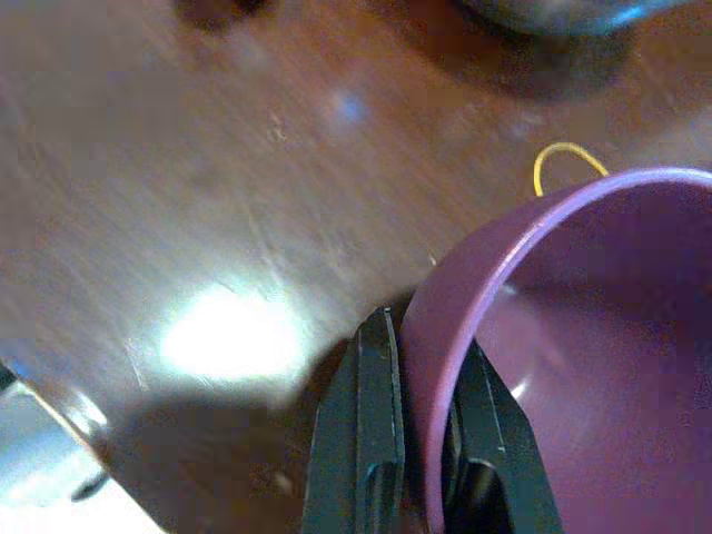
Roughly how far is the spot at x=672, y=227 from the spot at x=643, y=53 in the actual scene? Measure in inches. Digits only.
8.0
Tell me the distance from the viewpoint to the spot at x=188, y=421. Measure in inches. Digits only.
5.0
Which object, the spot at x=643, y=53 or the spot at x=289, y=122, has more distance to the camera?
spot at x=643, y=53
what is distance between the spot at x=188, y=421 and the spot at x=306, y=58
Measure in inches. Digits only.
5.4
camera to the spot at x=157, y=510 distance pls
Measure in inches. Digits only.
4.7
I'm trying to figure out if the spot at x=672, y=227 or the spot at x=481, y=285 is closer to the camera. Which?
spot at x=481, y=285
Find the depth of the spot at x=306, y=58. Measure in inches. Digits only.
6.9
How far are the spot at x=481, y=285 and the spot at x=289, y=122 from each other? Measure in inches. Digits only.
4.7
